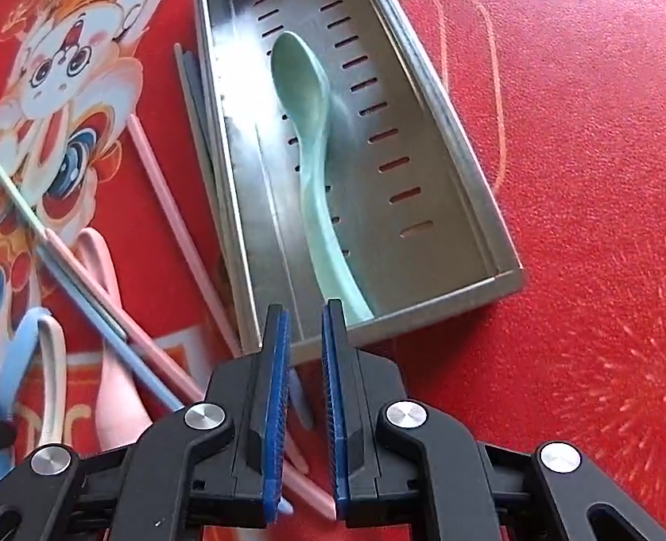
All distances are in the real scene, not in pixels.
The spot at pixel (156, 47) to the spot at pixel (102, 369), how far? Tell me briefly.
Answer:
8.3 inches
Estimate how far the spot at pixel (548, 302) lies from the spot at pixel (403, 529) in the physical scene. Answer in a sentence.
Answer:
I get 4.1 inches.
Could you work out the distance between the spot at pixel (115, 228) and the spot at pixel (513, 156)? Tell me briefly.
Answer:
Estimated: 8.3 inches.
Checking: how far is the spot at pixel (156, 47) from my camera right now? Tell me briefly.
Answer:
About 11.5 inches from the camera.
